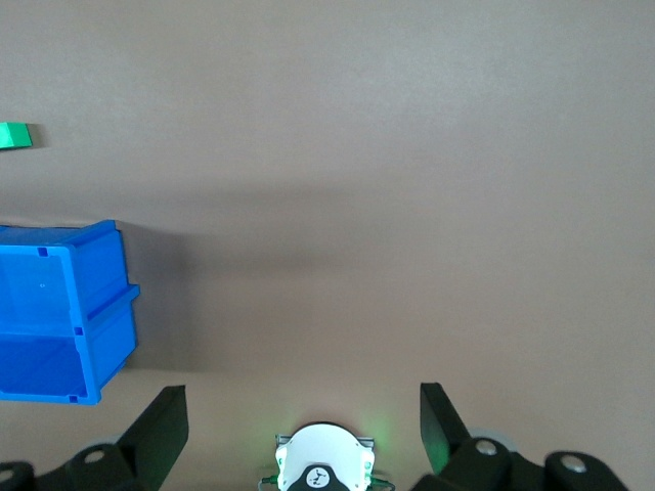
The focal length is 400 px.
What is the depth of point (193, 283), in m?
0.680
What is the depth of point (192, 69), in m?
0.571
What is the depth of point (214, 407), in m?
0.760
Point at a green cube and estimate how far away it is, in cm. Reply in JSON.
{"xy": [15, 134], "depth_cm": 59.3}
